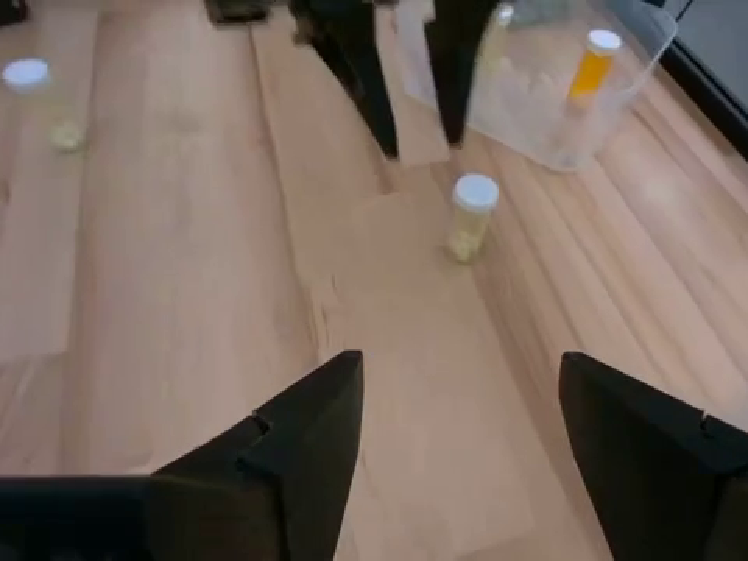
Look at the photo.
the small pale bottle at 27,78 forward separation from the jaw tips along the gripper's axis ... 10 inches
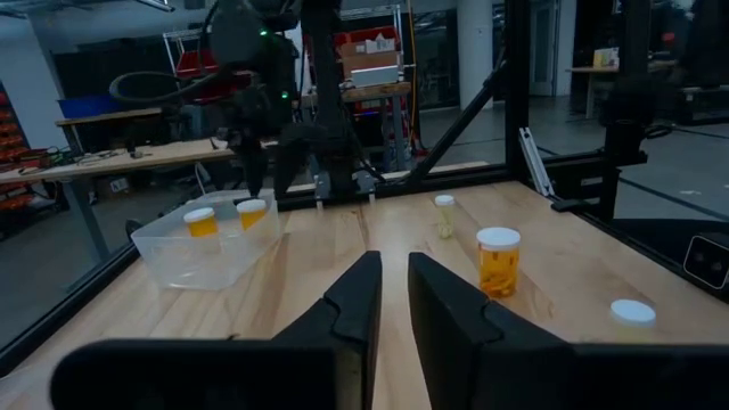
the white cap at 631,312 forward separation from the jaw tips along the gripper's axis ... 5 inches
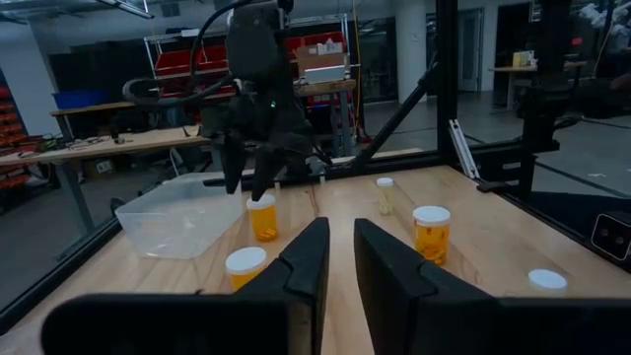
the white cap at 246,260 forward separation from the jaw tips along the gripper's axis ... 8 inches
